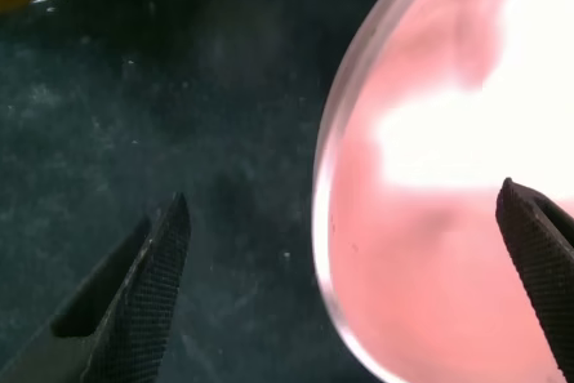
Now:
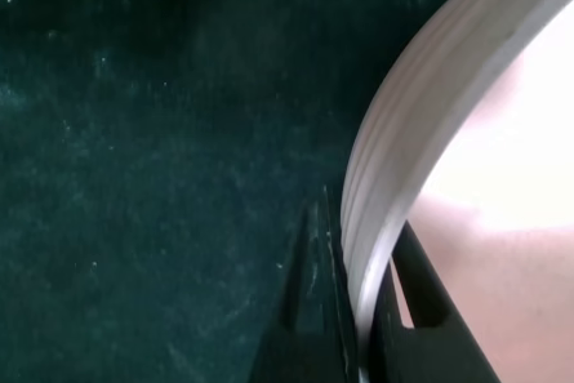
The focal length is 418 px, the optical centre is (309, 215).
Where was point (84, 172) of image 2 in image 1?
[109, 164]
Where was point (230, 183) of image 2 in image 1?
[241, 175]
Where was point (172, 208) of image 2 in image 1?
[188, 198]
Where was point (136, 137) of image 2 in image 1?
[157, 132]
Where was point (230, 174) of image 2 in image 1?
[242, 167]
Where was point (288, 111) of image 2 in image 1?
[295, 109]
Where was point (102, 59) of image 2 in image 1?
[129, 62]
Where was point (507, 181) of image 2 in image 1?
[494, 172]
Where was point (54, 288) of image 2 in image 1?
[77, 275]
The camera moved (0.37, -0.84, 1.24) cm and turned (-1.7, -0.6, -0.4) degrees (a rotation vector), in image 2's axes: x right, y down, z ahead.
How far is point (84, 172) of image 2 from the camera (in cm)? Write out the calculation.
In image 1: (109, 164)
Lens distortion: small
With the camera's turn undone = (109, 164) rotated by (1.7, 0.6, 0.4) degrees = (114, 150)
Disparity in x = 114 - 84 = 30 px
Pixels from centre = 114 - 309 = -195 px
Depth = (focal length * move right - pixels from centre * move ahead) / disparity = (418 * 0.37 - (-195) * 1.24) / 30 = (154.66 - (-241.8)) / 30 = 396.46 / 30 = 13.2 cm
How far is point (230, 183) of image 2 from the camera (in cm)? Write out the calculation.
In image 1: (241, 175)
Lens distortion: small
With the camera's turn undone = (241, 175) rotated by (1.7, 0.6, 0.4) degrees = (246, 162)
Disparity in y = 162 - 183 = -21 px
Pixels from centre = 162 - 215 = -53 px
Depth = (focal length * move down - pixels from centre * move ahead) / disparity = (418 * (-0.84) - (-53) * 1.24) / (-21) = (-351.12 - (-65.72)) / (-21) = -285.4 / (-21) = 13.6 cm
